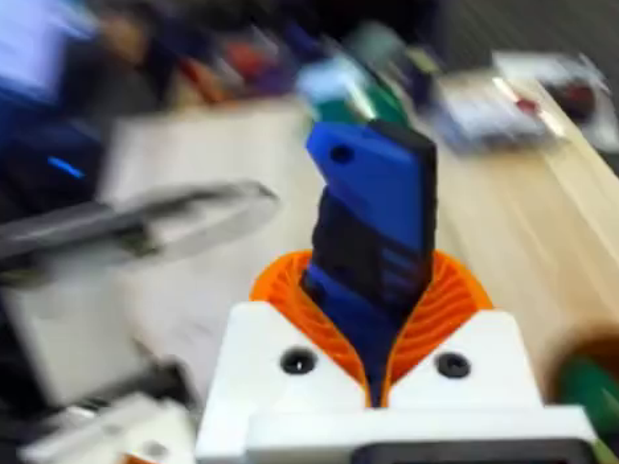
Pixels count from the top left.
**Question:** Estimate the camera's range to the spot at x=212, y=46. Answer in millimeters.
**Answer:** Maybe 1085 millimeters.

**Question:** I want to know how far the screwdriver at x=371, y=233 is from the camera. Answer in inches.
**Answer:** The screwdriver at x=371, y=233 sits about 6.4 inches away.

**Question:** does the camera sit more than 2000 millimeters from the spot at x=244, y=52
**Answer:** Nope.

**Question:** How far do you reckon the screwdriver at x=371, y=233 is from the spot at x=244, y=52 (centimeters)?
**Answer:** Roughly 97.9 centimeters.

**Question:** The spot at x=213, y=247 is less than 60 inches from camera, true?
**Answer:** Yep.

